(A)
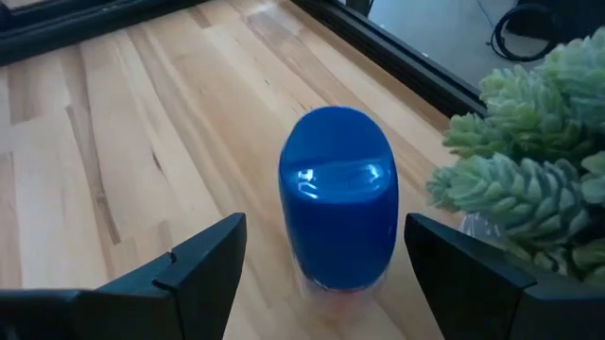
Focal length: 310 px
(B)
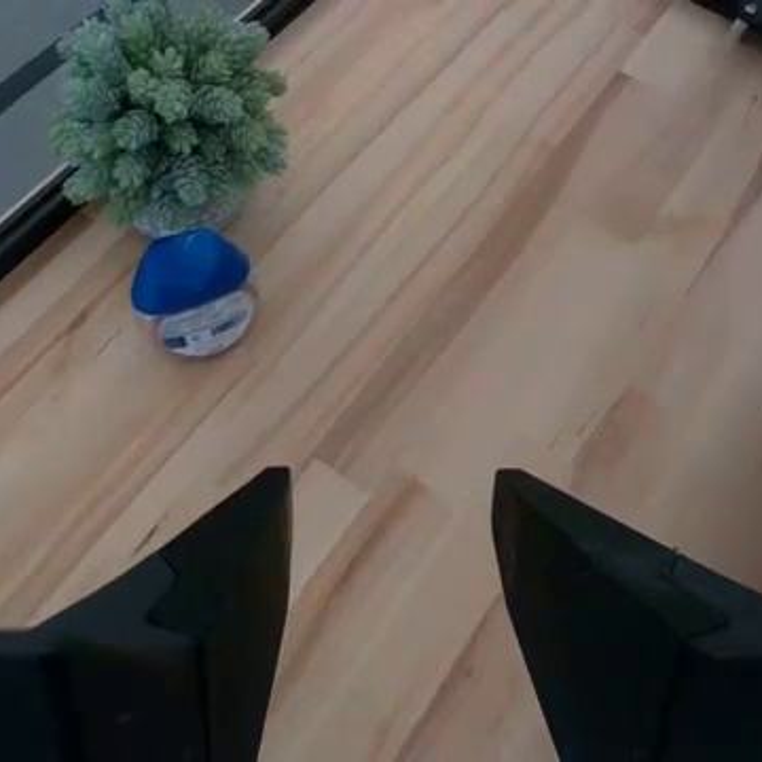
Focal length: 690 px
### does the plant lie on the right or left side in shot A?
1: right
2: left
1

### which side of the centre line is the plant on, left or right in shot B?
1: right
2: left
2

